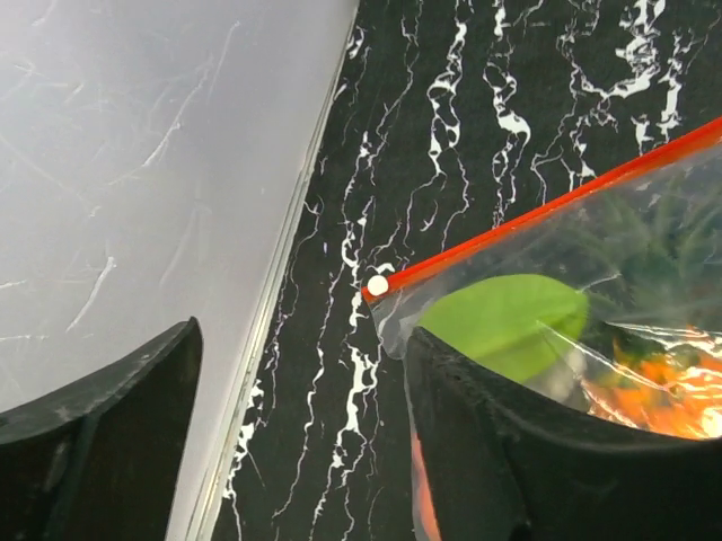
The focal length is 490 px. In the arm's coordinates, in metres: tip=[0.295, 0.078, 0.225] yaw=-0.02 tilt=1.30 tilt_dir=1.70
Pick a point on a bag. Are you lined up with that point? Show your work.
Bag: at (613, 301)
Where the gripper would land if it went straight down: (464, 410)
Offset right in the picture: about 0.096 m
Offset up in the picture: about 0.049 m
Picture right, in the arm's axes = (cos(yaw), sin(yaw)) = (cos(-0.02), sin(-0.02)) = (1.000, -0.020)
Picture up, in the arm's axes = (-sin(yaw), cos(yaw)) = (0.020, 1.000)
Move = offset right * picture right + offset up * picture up = 0.096 * (1.000, -0.020) + 0.049 * (0.020, 1.000) = (0.097, 0.047) m
New position = tip + move = (0.295, 0.078) + (0.097, 0.047) = (0.392, 0.125) m
Length of the move = sqrt(0.097^2 + 0.047^2) = 0.108 m
Lined up (within 0.02 m)? 0.108 >= 0.02, so no
